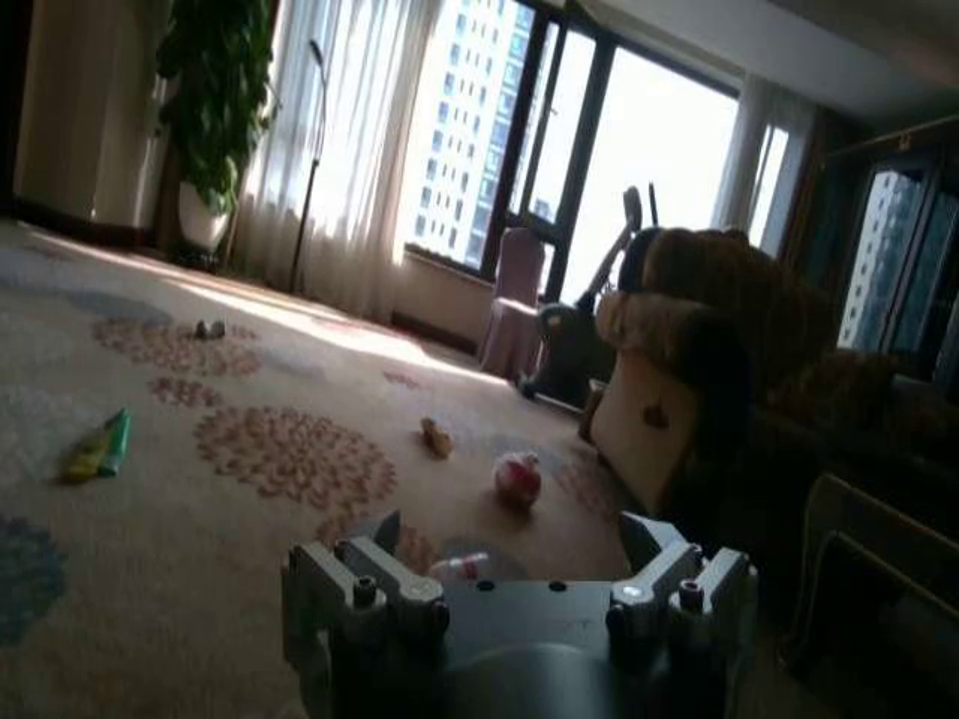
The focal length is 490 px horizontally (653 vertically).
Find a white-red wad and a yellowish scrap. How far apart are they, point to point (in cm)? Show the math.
White-red wad: pixel (520, 480), depth ≈ 156.1 cm
Yellowish scrap: pixel (436, 438), depth ≈ 178.6 cm
Gap in the image plane ≈ 30.1 cm
Depth gap = 178.6 - 156.1 = 22.5 cm
Total distance = √(gap in the image plane² + depth gap²) = √(30.1² + 22.5²) = 37.6 cm
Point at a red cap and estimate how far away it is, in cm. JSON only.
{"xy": [462, 566], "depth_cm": 103.3}
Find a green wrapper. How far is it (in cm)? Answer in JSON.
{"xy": [95, 447], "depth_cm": 103.9}
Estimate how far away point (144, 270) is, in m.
2.733
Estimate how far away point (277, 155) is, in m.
3.771
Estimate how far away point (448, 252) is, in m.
4.193
